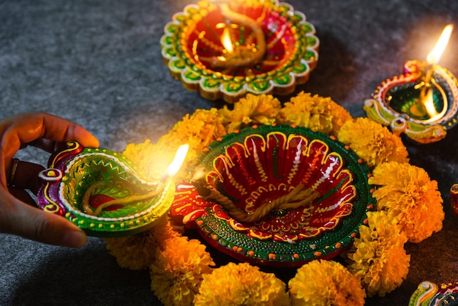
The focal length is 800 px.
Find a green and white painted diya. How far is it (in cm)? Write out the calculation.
Pixel: (102, 191)
Edge pixels: (40, 175), (167, 209)
Apparent size = √((167 - 40)² + (209 - 175)²) = 131 px
True size ≈ 8.0 cm
Distance = focal length · true size / apparent size = 800 · 8.0 / 131 = 48.9 cm
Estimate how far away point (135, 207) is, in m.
0.481
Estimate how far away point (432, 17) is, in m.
0.720
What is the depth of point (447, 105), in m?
0.596
